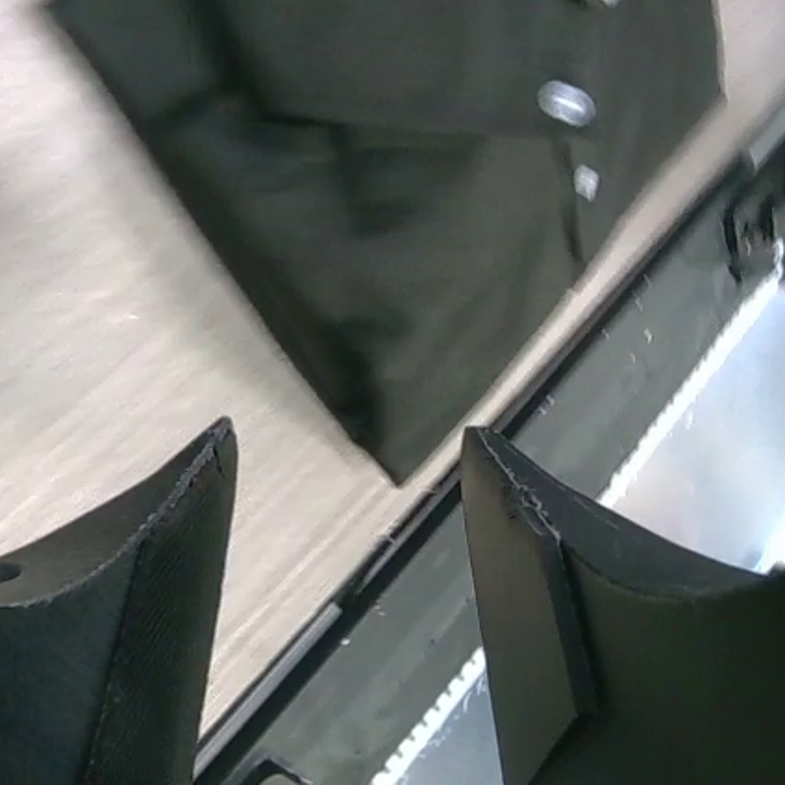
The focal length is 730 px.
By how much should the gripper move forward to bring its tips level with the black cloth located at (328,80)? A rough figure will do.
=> 10 cm in the pointing direction.
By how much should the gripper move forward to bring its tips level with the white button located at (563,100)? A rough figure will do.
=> 12 cm in the pointing direction.
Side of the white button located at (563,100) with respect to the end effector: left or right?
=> That's right.
